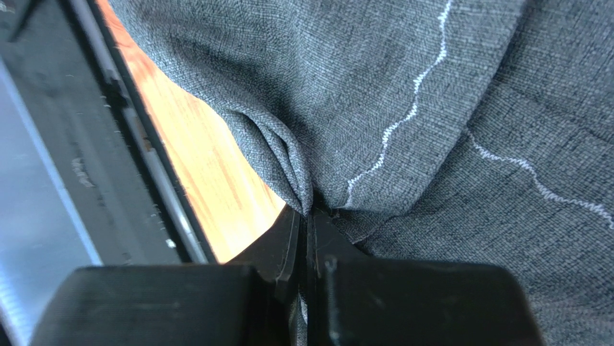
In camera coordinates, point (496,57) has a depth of 9.4cm.
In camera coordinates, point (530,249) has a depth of 10.5cm.
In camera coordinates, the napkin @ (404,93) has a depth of 11.0cm.
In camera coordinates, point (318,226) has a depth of 10.6cm.
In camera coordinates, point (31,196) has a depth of 34.4cm.
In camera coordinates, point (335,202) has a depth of 12.5cm.
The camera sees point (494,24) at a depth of 9.3cm.
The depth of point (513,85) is 10.0cm.
